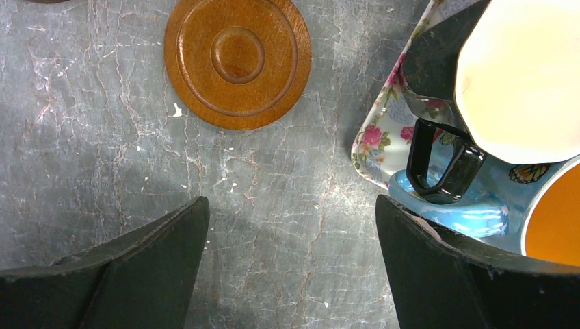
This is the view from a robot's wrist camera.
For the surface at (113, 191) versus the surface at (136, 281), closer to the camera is the surface at (136, 281).
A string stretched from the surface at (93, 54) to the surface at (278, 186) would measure 7 inches.
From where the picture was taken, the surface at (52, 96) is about 9 inches away.
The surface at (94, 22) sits 9 inches from the camera.
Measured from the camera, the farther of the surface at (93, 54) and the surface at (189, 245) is the surface at (93, 54).
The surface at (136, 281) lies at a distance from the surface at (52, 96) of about 9 inches.
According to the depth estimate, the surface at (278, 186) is 10 inches from the camera.
